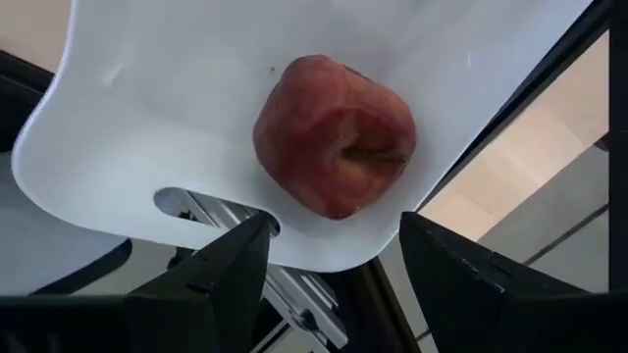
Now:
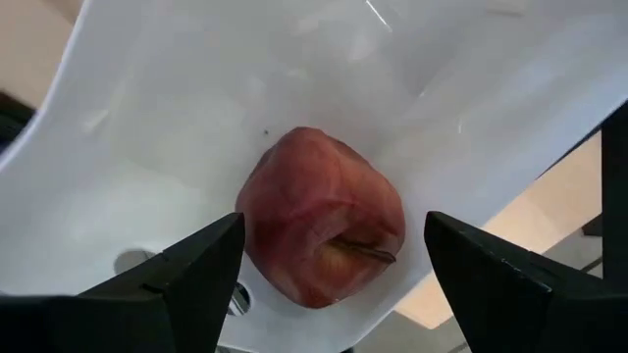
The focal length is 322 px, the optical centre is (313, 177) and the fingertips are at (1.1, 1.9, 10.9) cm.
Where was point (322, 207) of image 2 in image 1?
[332, 116]
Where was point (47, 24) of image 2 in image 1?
out of view
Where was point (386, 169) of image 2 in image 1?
[395, 88]
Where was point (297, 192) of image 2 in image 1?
[307, 108]
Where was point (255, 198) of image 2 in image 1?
[269, 123]
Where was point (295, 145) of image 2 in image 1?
[300, 68]
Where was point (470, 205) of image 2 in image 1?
[474, 101]
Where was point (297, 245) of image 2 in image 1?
[314, 157]
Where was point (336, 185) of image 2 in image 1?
[342, 95]
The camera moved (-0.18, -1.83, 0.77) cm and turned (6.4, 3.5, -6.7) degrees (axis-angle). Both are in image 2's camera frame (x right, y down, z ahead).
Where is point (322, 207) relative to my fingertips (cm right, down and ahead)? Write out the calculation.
Same point in image 1: (332, 116)
Lens distortion: small
Corrected for the turn = (332, 116) rotated by (-6.4, -3.5, 6.7) degrees = (317, 154)
Shift in y = 154 - 207 = -53 px
Pixels from centre = 154 - 177 = -23 px
Depth = (focal length * move down - pixels from centre * move ahead) / shift = (322 * (-1.83) - (-23) * 0.77) / (-53) = (-589.26 - (-17.71)) / (-53) = -571.55 / (-53) = 10.8 cm
Right of the camera = (x - centre x) * depth / focal length = (322 - 313) * 10.8 / 322 = 0.3 cm
Down from the camera = (y - centre y) * depth / focal length = (207 - 177) * 10.8 / 322 = 1.0 cm
Offset = (right, down, depth) - fingertips = (0.3, 1.0, 10.8) - (1.1, 1.9, 10.9) = (-0.8, -0.9, -0.1) cm
If I closed now, would that point be between the fingertips? yes
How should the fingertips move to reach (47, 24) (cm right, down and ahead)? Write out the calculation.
Same point in image 1: out of view, so can't triangulate
Depth ~ 12.6 cm
Right of the camera ~ -10.6 cm
Down from the camera ~ -6.1 cm
Offset = (right, down, depth) - fingertips = (-10.6, -6.1, 12.6) - (1.1, 1.9, 10.9) = (-11.7, -8.0, 1.7) cm
If I closed now, would that point be between the fingertips? no
